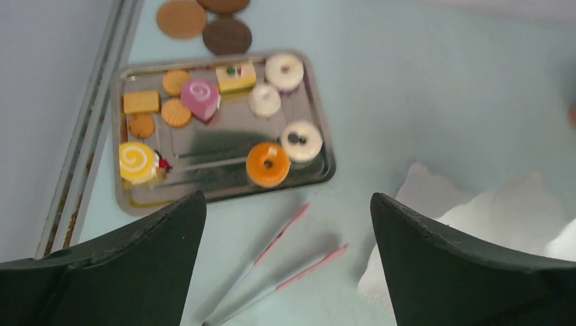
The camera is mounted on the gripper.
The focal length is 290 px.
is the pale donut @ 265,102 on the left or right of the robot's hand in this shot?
left
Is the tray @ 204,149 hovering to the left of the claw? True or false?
true
